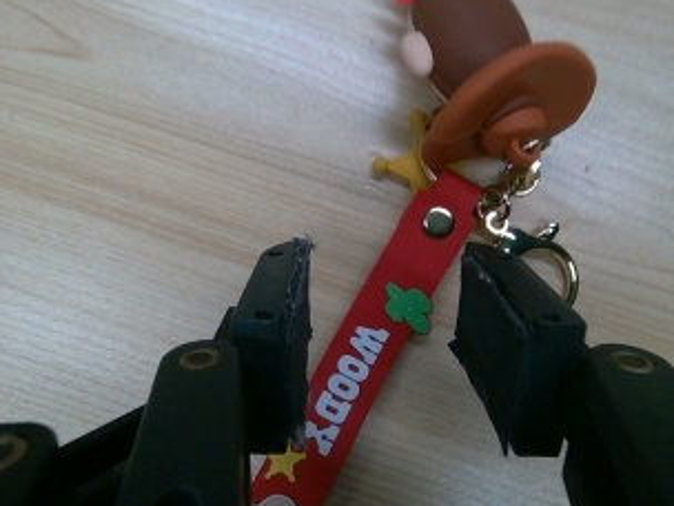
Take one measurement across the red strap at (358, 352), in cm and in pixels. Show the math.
True size ≈ 1.6 cm
Endpoints: (333, 338), (389, 370)
Size in pixels = √((389 − 333)² + (370 − 338)²) = 64 px
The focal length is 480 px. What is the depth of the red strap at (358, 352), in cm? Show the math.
Depth = focal length × true size / size in pixels = 480 × 1.6 / 64 = 12.0 cm
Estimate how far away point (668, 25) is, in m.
0.132
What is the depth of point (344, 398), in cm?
11.8
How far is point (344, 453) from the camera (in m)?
0.117
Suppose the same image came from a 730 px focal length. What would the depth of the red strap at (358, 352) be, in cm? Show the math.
Depth = focal length × true size / size in pixels = 730 × 1.6 / 64 = 18.2 cm
